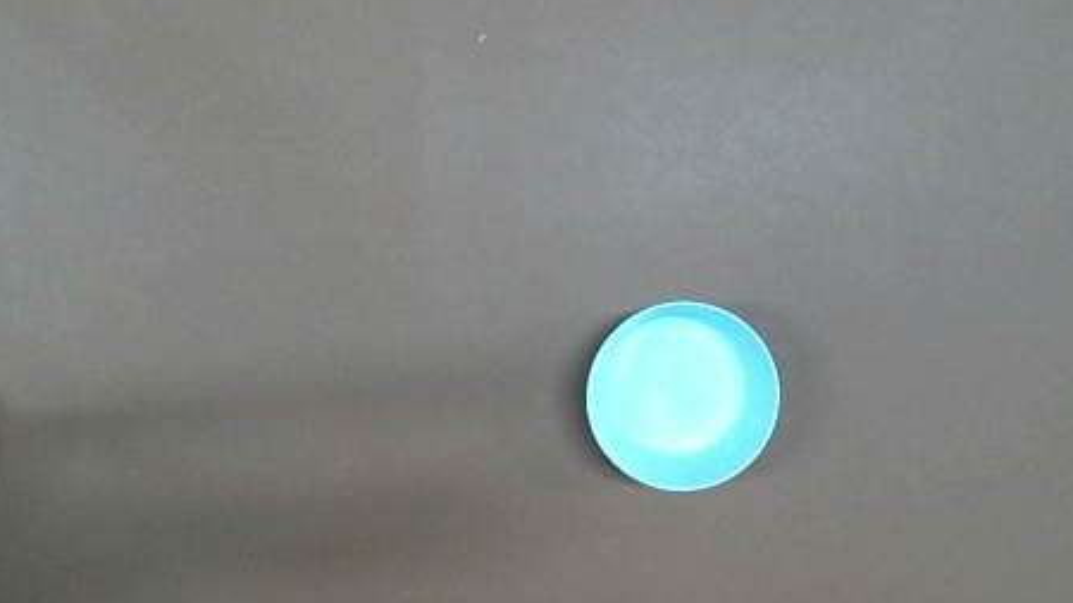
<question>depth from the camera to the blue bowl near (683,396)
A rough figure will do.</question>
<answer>Estimated at 61 cm.</answer>
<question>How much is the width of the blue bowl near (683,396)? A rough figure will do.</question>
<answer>About 12 cm across.</answer>
